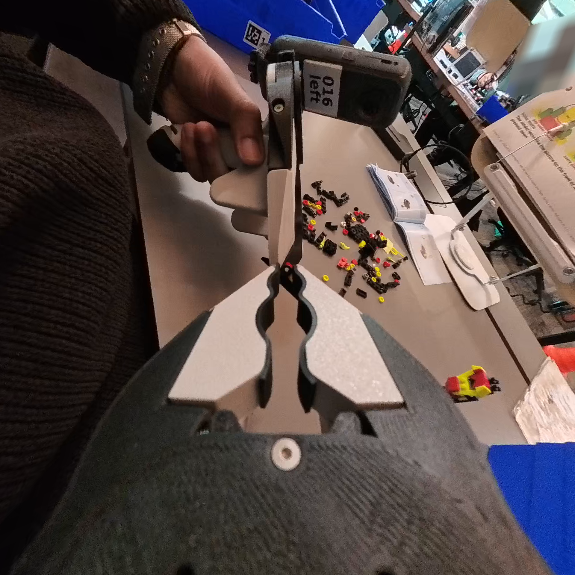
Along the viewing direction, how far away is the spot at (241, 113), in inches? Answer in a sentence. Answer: Relative to the camera, the spot at (241, 113) sits at a depth of 6 in.
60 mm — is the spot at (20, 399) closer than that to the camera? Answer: No
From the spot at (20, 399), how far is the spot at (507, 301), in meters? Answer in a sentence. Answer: A straight line from the spot at (20, 399) to the spot at (507, 301) would be 0.78 m long.
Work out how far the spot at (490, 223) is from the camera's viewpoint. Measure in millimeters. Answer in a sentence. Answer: The camera is separated from the spot at (490, 223) by 2868 mm.
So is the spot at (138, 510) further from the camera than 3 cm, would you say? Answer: Yes
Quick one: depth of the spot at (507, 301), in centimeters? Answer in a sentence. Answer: Measured from the camera, the spot at (507, 301) is 56 cm away.
